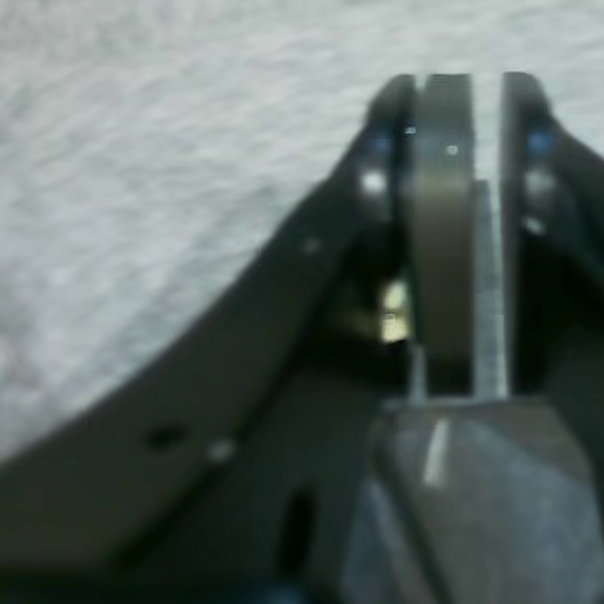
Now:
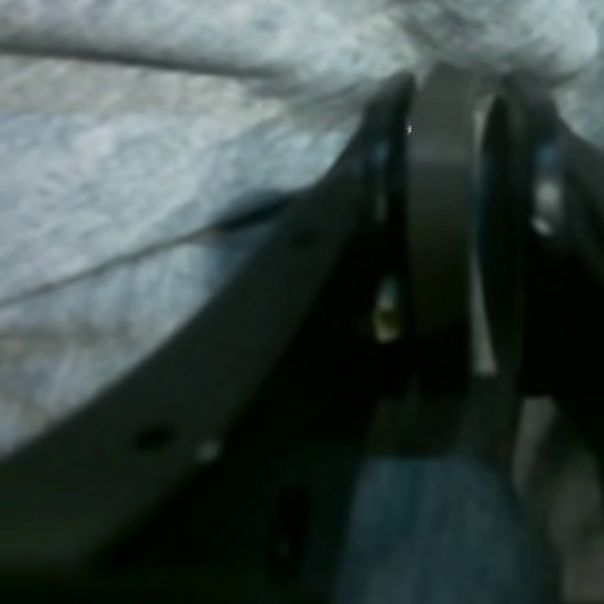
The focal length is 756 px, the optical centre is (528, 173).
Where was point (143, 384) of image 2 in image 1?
on the gripper
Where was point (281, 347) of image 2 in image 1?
on the gripper
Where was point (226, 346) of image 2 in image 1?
on the gripper
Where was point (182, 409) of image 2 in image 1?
on the gripper
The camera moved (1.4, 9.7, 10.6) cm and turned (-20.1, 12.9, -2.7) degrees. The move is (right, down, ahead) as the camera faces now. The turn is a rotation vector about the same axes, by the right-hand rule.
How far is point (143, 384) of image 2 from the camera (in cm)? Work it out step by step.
Match in image 1: it moves with the camera, so can't triangulate
Depth ≈ 6.3 cm
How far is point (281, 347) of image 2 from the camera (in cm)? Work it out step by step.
Match in image 1: it moves with the camera, so can't triangulate
Depth ≈ 6.8 cm
